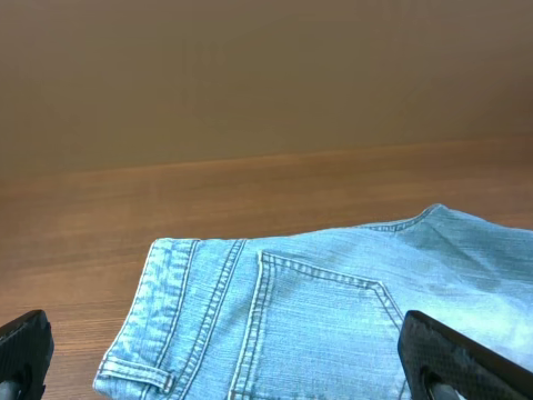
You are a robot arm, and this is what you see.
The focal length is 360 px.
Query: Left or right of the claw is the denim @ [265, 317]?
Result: right
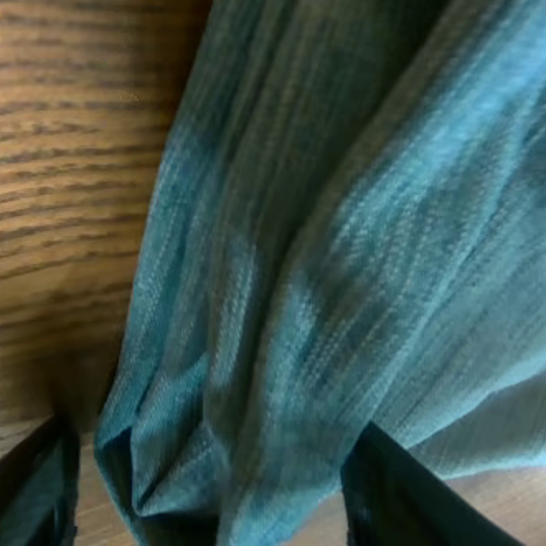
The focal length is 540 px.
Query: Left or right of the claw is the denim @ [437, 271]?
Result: right
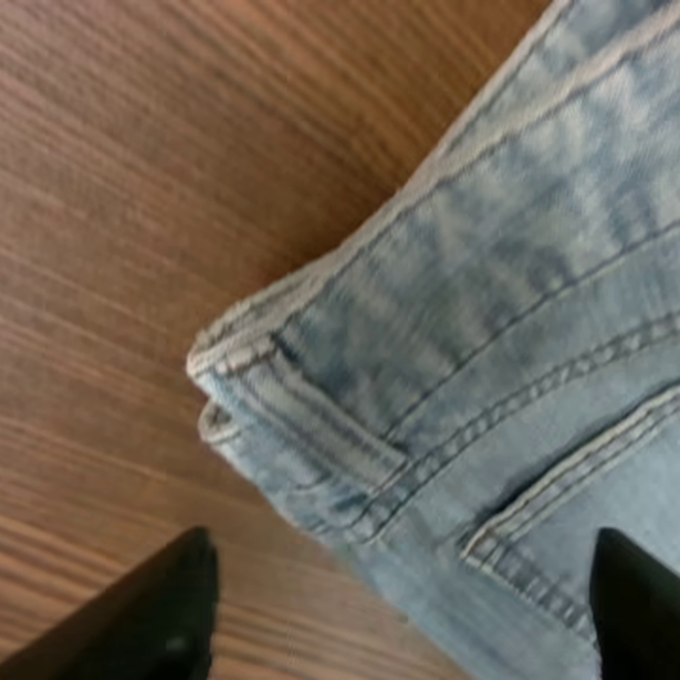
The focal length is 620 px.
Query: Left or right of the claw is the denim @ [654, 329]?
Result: right
